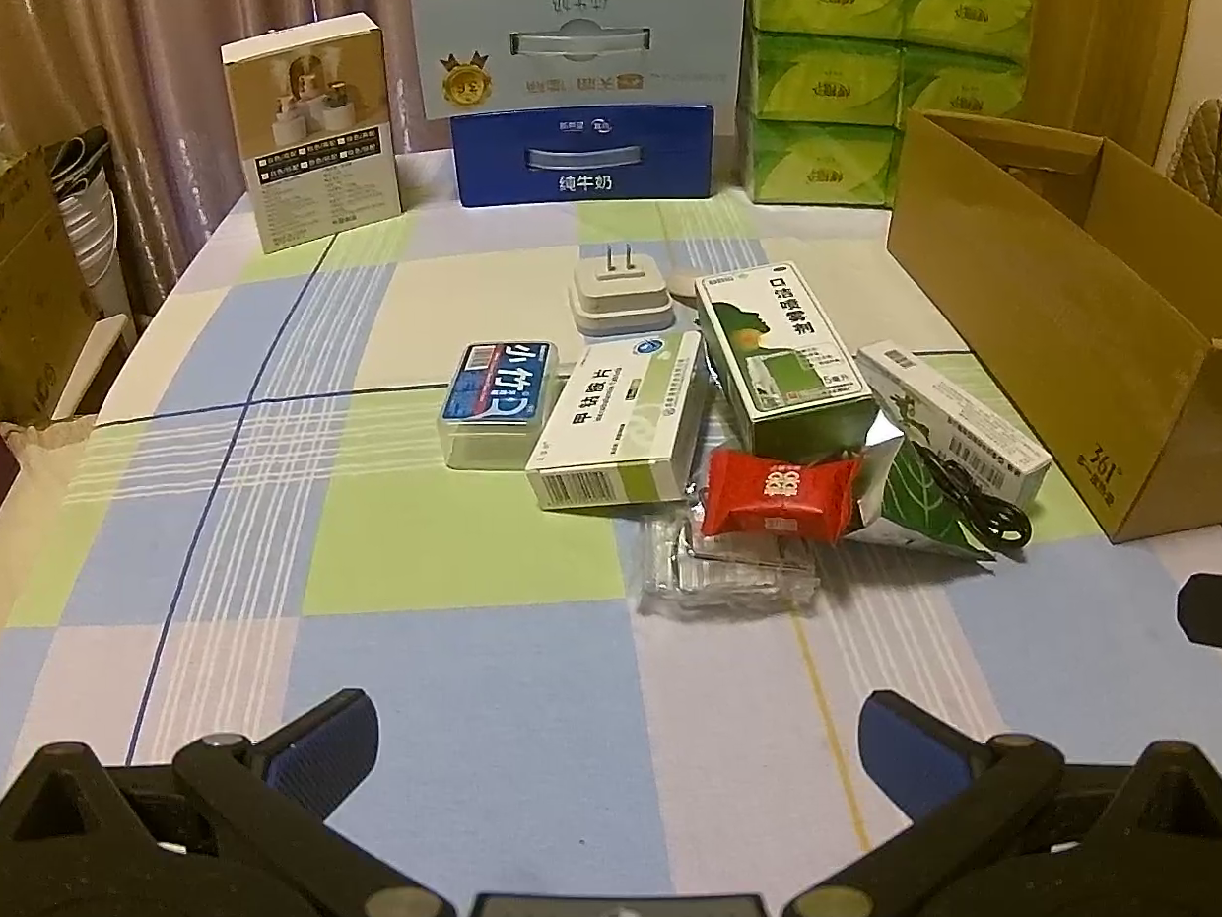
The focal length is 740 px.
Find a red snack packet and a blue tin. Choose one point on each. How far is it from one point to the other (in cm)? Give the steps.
Red snack packet: at (780, 493), depth ≈ 28.7 cm
Blue tin: at (496, 399), depth ≈ 36.9 cm
Gap across the image ≈ 13.6 cm
Depth gap = 36.9 - 28.7 = 8.2 cm
Distance = √(gap across the image² + depth gap²) = √(13.6² + 8.2²) = 15.9 cm
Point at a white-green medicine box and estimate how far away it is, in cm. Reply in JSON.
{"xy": [622, 429], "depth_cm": 34.6}
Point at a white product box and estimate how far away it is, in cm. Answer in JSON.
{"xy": [316, 131], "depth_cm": 51.0}
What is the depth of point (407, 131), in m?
1.192
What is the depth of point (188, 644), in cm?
29.3
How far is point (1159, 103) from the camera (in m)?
0.734
